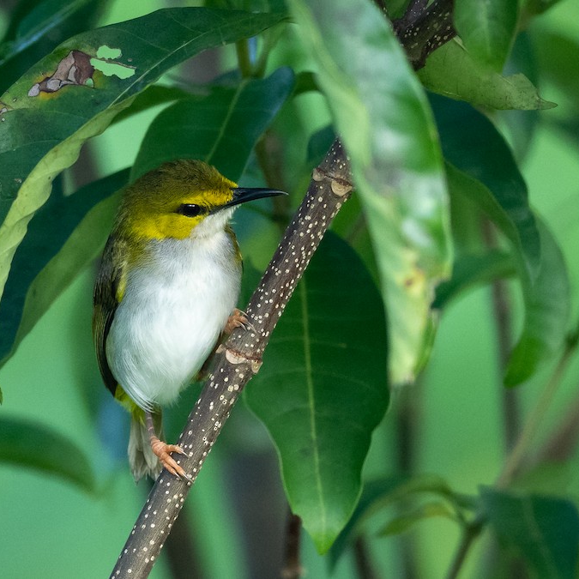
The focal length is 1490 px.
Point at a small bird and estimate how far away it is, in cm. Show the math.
Location: (166, 296)
Edge pixels: (135, 478), (194, 163)
Size in pixels = sqrt((194 - 135)^2 + (478 - 163)^2) = 320 px
Real size: about 9.7 cm
Distance from the camera = focal length * real size / size in pixels = 1490 * 9.7 / 320 = 45.2 cm
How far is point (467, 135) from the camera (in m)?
0.377
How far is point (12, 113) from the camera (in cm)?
33.3
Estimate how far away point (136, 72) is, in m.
0.338
